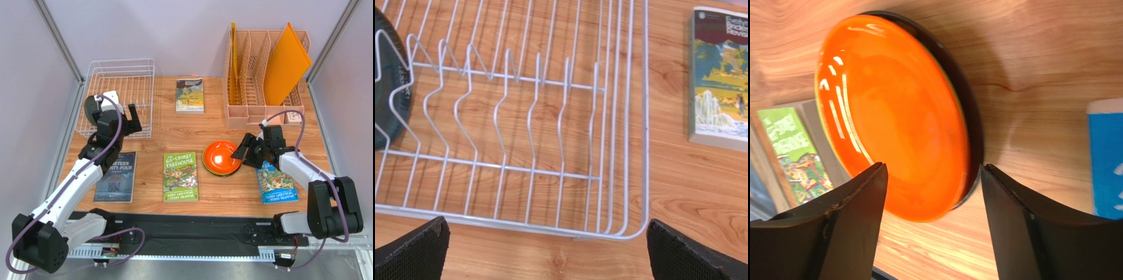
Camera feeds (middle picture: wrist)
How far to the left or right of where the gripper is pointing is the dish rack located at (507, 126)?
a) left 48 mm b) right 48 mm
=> a) left 48 mm
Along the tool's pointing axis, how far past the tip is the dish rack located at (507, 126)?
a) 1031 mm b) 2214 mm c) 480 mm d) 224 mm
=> d) 224 mm
